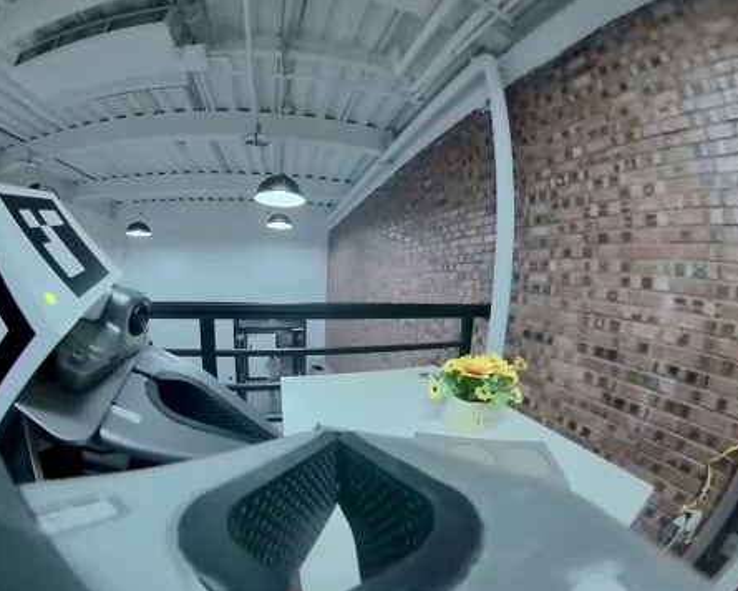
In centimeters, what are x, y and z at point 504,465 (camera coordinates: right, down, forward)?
(21.5, 25.7, 32.0)

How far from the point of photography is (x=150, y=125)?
6.165 ft

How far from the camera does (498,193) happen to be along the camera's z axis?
1283 millimetres

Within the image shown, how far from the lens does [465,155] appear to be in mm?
1750

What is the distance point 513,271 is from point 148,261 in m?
6.490

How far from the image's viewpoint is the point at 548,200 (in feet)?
3.807

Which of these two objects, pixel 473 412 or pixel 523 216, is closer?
pixel 473 412

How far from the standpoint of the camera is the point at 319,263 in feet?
18.944

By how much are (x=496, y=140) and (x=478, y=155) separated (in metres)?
0.407

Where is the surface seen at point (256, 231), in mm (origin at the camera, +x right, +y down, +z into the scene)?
(-2501, -1460, 5207)

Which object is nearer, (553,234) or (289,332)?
(553,234)

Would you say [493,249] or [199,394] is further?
[493,249]

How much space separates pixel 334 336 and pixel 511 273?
14.540 ft

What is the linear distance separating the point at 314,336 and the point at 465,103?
18.164ft

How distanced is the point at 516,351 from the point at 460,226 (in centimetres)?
98.3

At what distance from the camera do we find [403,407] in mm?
641

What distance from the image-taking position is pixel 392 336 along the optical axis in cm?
282.9

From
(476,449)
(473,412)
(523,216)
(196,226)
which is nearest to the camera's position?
(476,449)

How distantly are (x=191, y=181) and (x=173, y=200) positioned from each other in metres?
1.556

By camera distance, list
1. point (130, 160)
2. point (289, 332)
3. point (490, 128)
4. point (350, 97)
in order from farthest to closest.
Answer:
point (289, 332) > point (130, 160) > point (350, 97) > point (490, 128)

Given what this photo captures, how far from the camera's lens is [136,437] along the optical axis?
0.067 meters

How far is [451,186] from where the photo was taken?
1.909 m

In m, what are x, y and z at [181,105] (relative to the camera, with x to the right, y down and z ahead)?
(-1.962, -2.114, 1.925)
